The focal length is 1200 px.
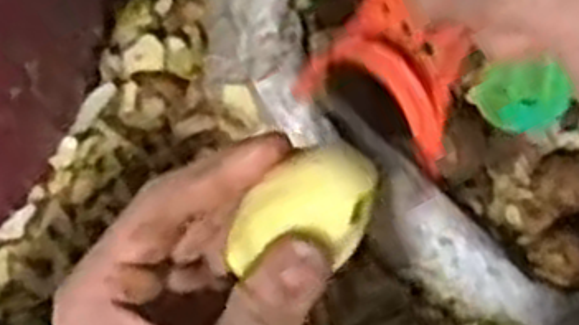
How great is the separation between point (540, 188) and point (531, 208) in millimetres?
16

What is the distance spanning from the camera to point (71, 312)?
36.8 centimetres

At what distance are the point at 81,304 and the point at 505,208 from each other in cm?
57.1

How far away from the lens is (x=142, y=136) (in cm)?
91.1

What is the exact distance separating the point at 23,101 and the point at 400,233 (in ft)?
0.886

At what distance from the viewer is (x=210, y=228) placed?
0.396 m

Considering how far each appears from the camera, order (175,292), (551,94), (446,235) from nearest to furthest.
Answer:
1. (175,292)
2. (551,94)
3. (446,235)

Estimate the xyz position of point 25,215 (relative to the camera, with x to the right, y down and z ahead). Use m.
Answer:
(-0.202, 0.040, 0.928)

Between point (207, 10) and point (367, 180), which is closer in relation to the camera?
point (367, 180)

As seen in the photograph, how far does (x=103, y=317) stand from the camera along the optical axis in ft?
1.193

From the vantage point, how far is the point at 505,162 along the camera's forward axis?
0.895 m

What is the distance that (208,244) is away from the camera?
396 millimetres

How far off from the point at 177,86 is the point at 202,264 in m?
0.553

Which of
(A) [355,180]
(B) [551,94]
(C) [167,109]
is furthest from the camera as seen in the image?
(C) [167,109]

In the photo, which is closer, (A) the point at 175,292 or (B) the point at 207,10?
(A) the point at 175,292

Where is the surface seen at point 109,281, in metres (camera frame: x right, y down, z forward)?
(-0.055, 0.036, 0.368)

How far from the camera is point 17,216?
92.9 cm

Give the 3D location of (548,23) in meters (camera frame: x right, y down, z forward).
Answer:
(0.086, -0.046, 0.396)

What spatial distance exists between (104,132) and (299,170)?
22.48 inches

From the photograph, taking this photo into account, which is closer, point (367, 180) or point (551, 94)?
point (367, 180)

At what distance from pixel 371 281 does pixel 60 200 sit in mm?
247

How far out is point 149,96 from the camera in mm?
927

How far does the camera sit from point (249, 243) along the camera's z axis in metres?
0.364
